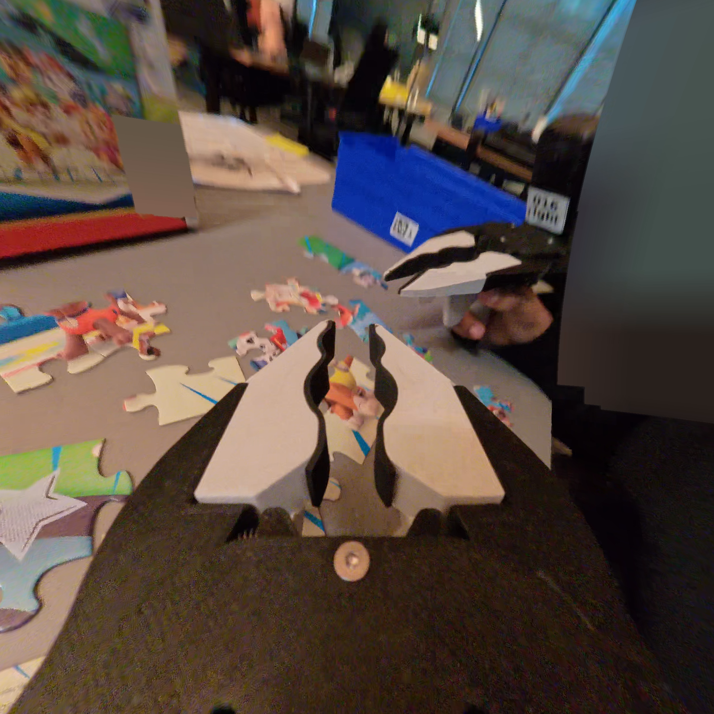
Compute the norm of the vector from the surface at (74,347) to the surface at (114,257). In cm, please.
11.1
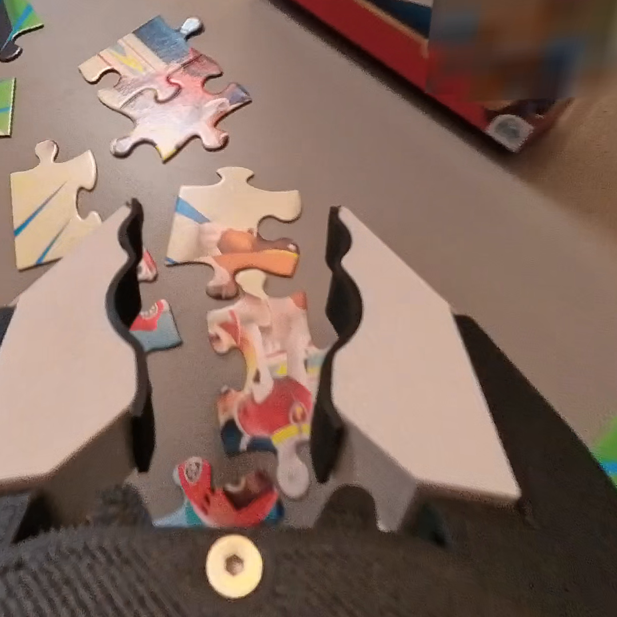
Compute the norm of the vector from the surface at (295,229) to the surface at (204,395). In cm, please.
8.3
